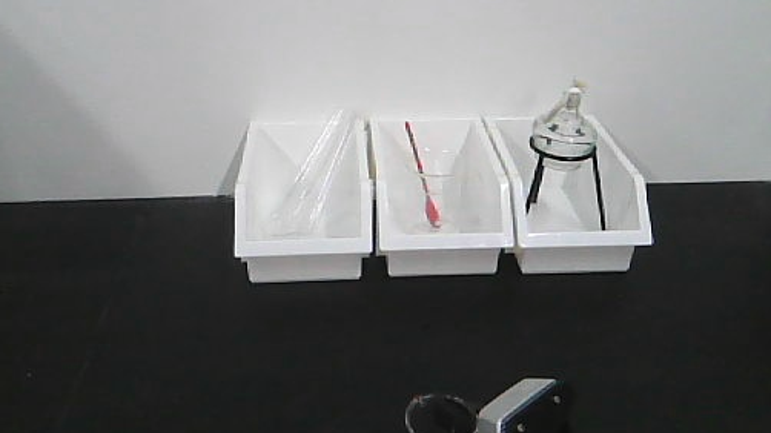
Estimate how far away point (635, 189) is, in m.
0.89
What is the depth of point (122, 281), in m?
0.90
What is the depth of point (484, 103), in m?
1.03
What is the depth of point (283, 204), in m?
1.02
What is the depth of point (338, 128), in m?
1.02
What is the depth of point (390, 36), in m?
0.99
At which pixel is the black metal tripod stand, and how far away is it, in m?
(538, 171), 1.050 m
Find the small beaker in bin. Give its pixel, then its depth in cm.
(441, 191), 99.8 cm
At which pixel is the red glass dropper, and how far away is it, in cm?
(432, 211), 98.8 cm
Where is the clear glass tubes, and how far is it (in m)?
(298, 208), 1.011 m
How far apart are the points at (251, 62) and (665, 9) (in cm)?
55.4
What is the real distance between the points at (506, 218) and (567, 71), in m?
0.26
